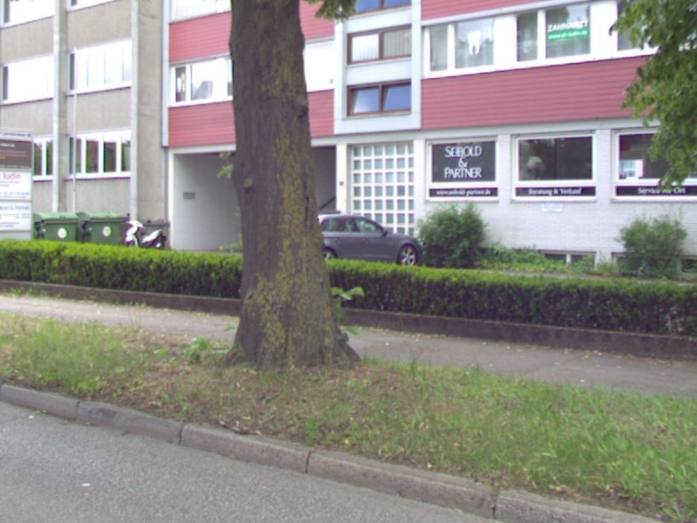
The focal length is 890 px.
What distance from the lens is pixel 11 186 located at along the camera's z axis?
17.6 m

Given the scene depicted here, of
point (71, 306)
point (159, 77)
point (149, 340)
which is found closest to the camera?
point (149, 340)

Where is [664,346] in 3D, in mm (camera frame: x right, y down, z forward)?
(3167, 816, 9259)

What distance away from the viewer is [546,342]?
1006cm

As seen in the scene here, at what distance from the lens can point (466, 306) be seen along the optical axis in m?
11.0

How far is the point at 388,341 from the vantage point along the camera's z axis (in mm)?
10788

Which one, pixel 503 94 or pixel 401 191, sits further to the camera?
pixel 401 191

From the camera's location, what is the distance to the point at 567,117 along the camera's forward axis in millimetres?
22370

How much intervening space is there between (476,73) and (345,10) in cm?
1316

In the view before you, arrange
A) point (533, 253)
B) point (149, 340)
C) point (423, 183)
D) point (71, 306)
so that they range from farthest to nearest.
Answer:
point (423, 183), point (533, 253), point (71, 306), point (149, 340)

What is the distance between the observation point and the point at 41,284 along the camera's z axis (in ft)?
53.5

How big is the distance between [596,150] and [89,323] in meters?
17.3

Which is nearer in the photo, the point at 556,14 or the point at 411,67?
the point at 556,14

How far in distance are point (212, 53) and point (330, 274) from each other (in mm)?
24083

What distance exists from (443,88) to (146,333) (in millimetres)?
15078

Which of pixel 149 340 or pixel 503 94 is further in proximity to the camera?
pixel 503 94

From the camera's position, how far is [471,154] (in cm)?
2438

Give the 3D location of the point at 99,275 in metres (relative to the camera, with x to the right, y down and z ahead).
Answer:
(-4.32, 0.25, 15.11)

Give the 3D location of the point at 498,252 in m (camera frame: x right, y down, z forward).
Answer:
(3.85, -0.24, 23.30)

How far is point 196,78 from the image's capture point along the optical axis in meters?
31.1

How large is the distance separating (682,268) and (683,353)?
11890mm

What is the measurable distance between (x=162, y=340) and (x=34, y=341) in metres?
1.54

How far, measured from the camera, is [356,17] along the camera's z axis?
37.8 feet
